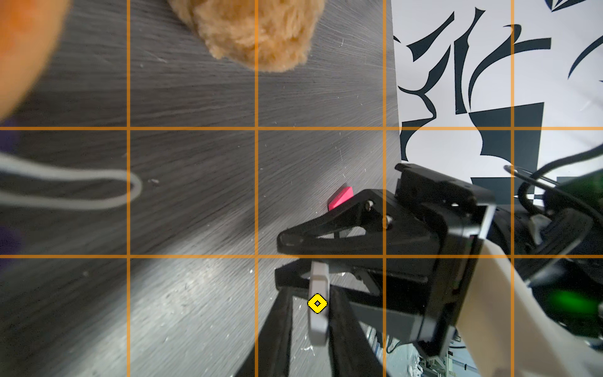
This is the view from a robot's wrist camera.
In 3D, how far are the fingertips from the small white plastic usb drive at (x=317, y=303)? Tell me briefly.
Close to 0.014 m.

